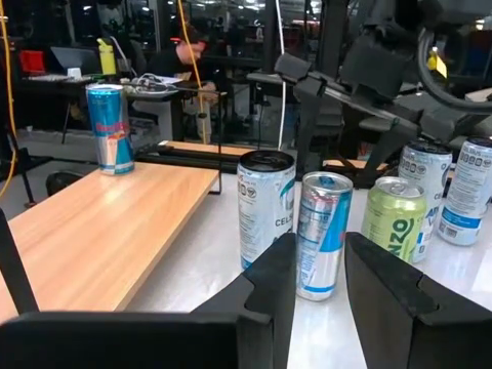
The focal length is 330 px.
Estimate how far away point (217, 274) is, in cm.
40.0
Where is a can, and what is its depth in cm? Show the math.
Pixel: (109, 129)
Endpoints: (103, 83), (119, 173)
Size in pixels = √((119 − 103)² + (173 − 83)²) = 91 px
Actual size ≈ 13.8 cm
Distance from the camera = focal length × actual size ÷ size in pixels = 330 × 13.8 ÷ 91 = 50.0 cm
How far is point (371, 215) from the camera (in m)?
0.374
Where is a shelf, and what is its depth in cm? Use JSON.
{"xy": [91, 236], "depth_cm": 36.8}
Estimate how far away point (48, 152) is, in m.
2.965
